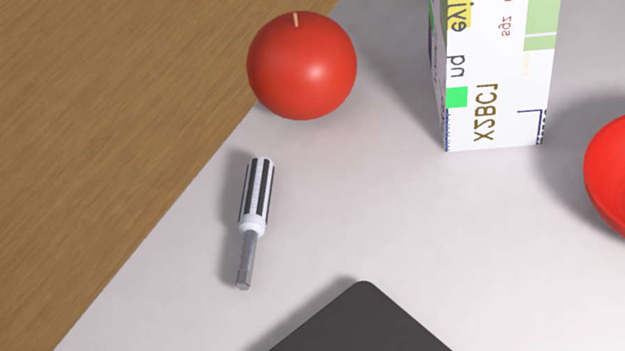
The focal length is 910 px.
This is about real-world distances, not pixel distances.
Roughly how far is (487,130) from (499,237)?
7.9cm

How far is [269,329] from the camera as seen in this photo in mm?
542

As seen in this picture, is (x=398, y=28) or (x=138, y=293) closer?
(x=138, y=293)

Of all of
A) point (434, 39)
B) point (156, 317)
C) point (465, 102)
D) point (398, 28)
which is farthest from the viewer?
point (398, 28)

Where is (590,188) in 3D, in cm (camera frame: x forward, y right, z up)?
(54.7, 16.6, -0.8)

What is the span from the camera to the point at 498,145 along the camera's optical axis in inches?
24.44

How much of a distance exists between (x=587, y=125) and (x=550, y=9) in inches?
4.83

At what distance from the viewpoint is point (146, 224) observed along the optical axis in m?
1.786

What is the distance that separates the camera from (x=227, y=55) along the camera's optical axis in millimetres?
2113

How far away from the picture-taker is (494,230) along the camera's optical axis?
1.891ft

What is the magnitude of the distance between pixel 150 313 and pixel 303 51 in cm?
19.7

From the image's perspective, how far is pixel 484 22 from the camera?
1.783 ft

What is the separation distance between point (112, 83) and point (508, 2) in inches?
65.09

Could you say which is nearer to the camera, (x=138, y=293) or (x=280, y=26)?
(x=138, y=293)

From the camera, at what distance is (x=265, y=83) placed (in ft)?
2.029

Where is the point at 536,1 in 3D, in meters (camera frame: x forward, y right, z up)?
(0.533, 0.130, 0.102)

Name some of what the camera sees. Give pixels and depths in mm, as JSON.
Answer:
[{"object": "screwdriver", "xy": [253, 214], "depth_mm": 581}]

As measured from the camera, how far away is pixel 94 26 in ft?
7.333
